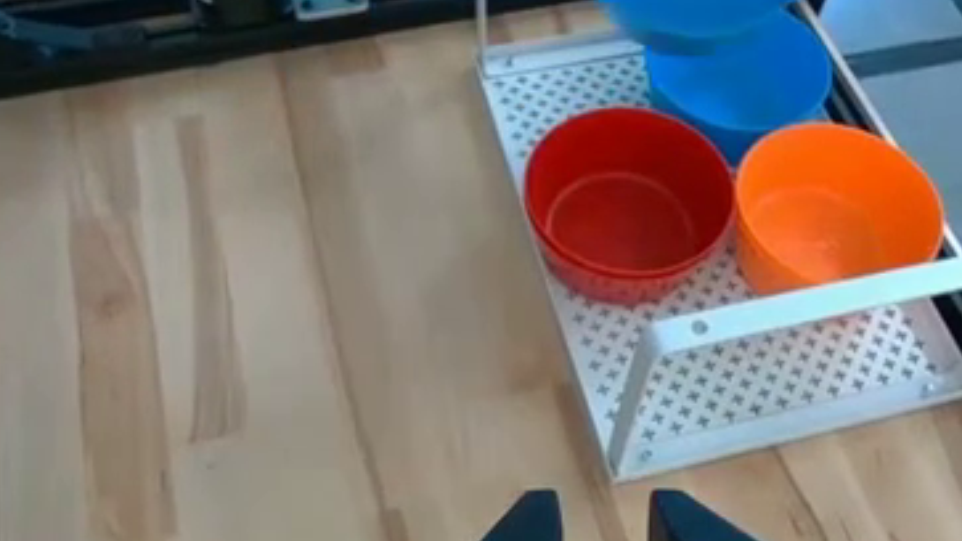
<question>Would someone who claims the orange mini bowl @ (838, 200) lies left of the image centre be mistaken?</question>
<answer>Yes.</answer>
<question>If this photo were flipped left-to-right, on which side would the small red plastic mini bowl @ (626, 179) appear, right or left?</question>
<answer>Left.</answer>
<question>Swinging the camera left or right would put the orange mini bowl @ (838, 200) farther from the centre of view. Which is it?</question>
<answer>Left.</answer>
